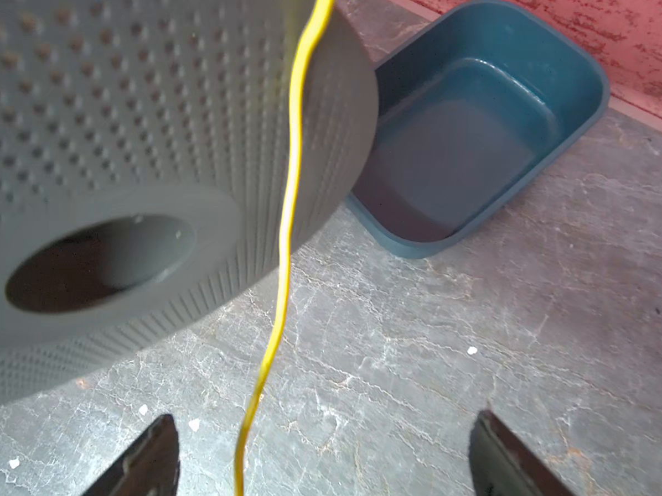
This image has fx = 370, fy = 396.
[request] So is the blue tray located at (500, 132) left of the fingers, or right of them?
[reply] With respect to the fingers, the blue tray located at (500, 132) is located on the right.
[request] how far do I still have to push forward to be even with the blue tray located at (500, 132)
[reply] Depth-wise, along the approach, the blue tray located at (500, 132) lies in front of the fingers by 0.316 meters.
